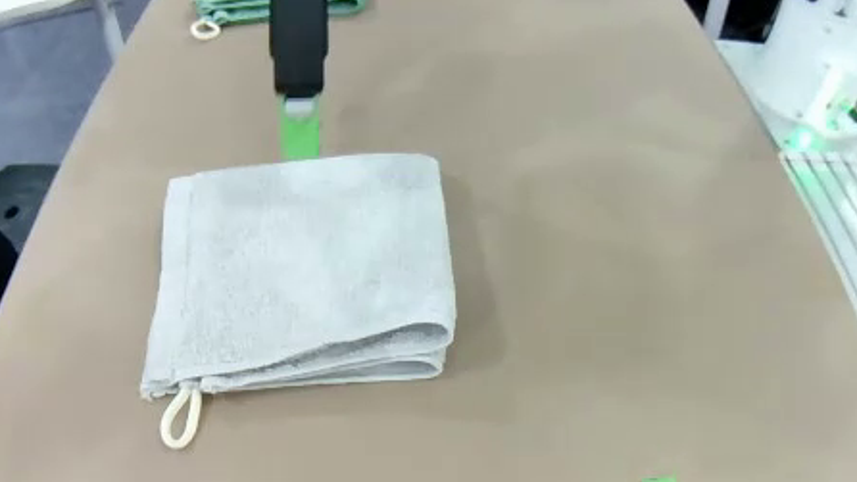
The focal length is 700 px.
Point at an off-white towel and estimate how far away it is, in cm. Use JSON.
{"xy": [304, 275], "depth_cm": 43.8}
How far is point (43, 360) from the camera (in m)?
0.400
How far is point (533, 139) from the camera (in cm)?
52.6
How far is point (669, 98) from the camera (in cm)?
56.5
